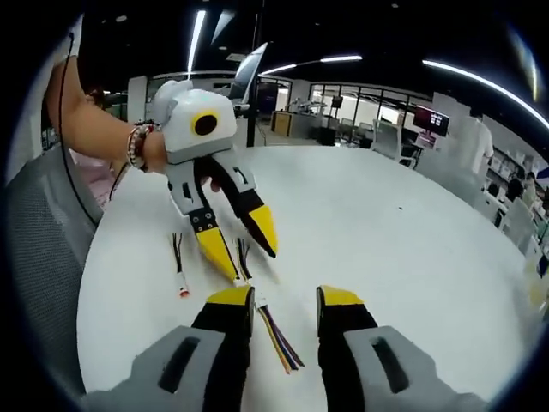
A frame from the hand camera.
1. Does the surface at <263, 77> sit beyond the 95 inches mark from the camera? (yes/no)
Yes.
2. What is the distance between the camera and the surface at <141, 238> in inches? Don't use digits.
Eight inches.
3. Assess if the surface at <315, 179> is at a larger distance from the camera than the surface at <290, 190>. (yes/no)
Yes.
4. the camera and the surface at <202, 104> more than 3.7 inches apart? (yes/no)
Yes.
